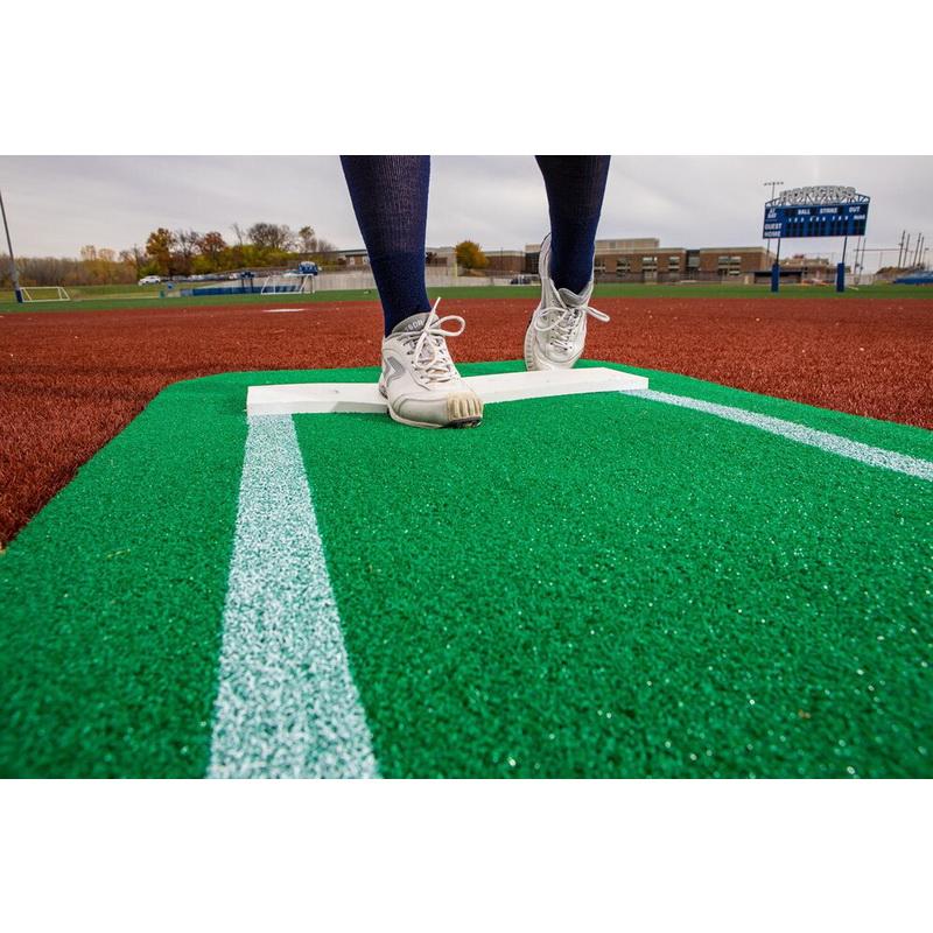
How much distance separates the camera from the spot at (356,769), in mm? About 474 mm
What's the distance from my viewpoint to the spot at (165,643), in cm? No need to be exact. About 53 cm
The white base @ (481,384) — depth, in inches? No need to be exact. About 45 in
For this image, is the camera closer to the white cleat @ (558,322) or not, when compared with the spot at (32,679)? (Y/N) N
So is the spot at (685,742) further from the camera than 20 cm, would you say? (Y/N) Y
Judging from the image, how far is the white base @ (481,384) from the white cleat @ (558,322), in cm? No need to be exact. About 20 cm
